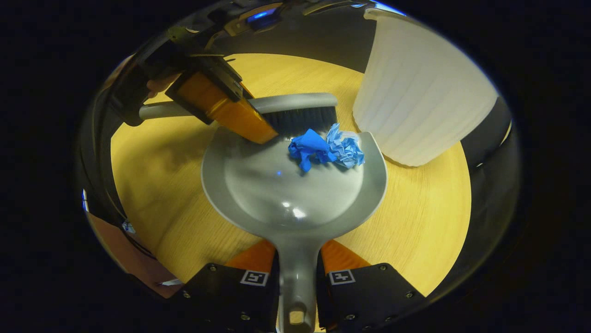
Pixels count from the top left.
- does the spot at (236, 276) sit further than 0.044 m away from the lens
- Yes.
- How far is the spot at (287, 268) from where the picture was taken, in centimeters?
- About 8.6 cm.
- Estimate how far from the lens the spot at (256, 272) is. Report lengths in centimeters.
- About 6.9 cm.
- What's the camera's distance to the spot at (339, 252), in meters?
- About 0.099 m.
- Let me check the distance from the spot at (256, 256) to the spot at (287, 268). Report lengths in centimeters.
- About 2.6 cm.
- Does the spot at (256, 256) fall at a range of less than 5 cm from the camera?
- No.
